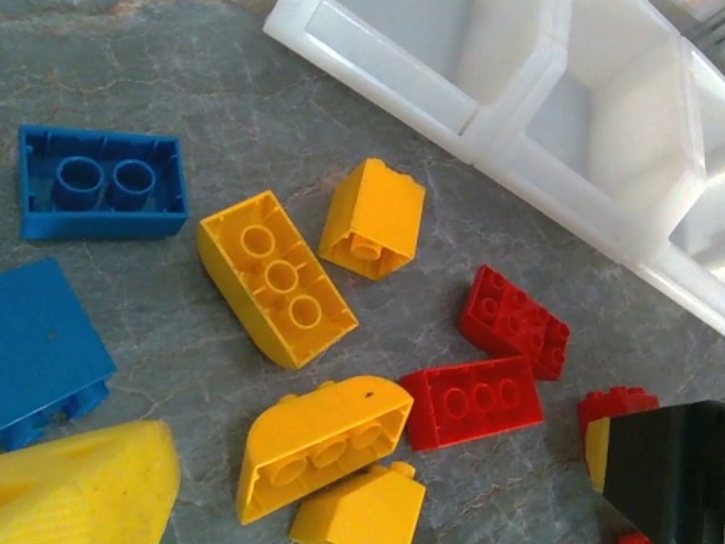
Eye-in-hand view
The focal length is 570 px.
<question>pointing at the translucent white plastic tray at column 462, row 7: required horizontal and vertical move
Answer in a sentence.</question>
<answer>Getting the TCP in line with the translucent white plastic tray at column 462, row 7 takes 0.006 metres to the right and 0.044 metres up.</answer>
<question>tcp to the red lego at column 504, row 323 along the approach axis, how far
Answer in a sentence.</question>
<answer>Counting only the direction the gripper points, the red lego at column 504, row 323 is ahead of the jaw tips by 0.162 metres.</answer>
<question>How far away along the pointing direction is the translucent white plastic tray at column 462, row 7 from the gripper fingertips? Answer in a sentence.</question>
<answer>The translucent white plastic tray at column 462, row 7 lies ahead of the gripper tips, along the gripper axis, by 0.352 metres.</answer>
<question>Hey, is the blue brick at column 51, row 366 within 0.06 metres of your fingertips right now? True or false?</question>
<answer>false</answer>
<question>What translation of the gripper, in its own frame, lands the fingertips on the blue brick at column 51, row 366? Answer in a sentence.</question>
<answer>The fingertips will meet the blue brick at column 51, row 366 after a gripper-frame move of 0.108 metres to the left, 0.026 metres down and 0.051 metres forward.</answer>
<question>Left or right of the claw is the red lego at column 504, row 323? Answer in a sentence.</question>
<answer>The red lego at column 504, row 323 is positioned to the gripper's right.</answer>
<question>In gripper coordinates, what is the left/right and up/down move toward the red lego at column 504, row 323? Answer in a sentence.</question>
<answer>To center the red lego at column 504, row 323 on the tool axis, the gripper moves 0.025 metres to the right and 0.086 metres down.</answer>
